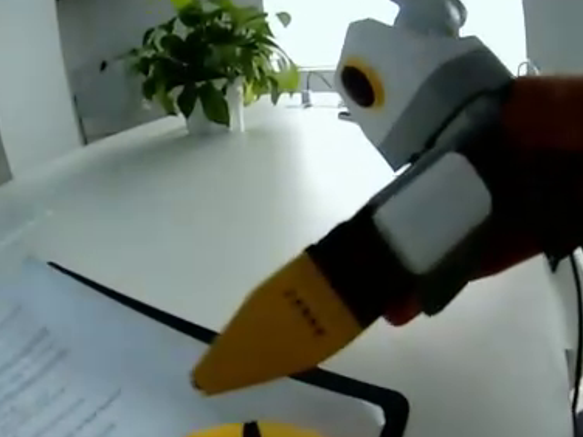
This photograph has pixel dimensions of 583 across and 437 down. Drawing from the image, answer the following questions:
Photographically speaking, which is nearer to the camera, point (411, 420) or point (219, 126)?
point (411, 420)

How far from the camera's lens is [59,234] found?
305mm

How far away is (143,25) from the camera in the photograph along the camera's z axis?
94.98 inches

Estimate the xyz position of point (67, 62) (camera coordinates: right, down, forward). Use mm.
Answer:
(-2470, -1972, 2833)

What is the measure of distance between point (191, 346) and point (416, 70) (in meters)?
0.163

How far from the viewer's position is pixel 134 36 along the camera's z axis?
248.8cm

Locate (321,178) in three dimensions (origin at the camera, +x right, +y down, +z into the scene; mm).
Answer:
(36, -47, 384)

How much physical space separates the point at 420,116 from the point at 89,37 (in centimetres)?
384.7

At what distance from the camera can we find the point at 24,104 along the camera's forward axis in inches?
72.09

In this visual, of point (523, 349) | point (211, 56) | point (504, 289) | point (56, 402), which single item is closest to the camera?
point (56, 402)

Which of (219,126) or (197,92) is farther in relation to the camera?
(219,126)

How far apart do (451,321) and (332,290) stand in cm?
11.9

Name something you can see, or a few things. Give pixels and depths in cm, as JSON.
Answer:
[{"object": "potted plant", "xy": [206, 48], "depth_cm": 55.4}]

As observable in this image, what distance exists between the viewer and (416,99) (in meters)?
0.120

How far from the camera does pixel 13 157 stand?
182.9 cm

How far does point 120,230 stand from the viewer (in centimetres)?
29.6

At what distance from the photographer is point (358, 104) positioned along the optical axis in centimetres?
14.9
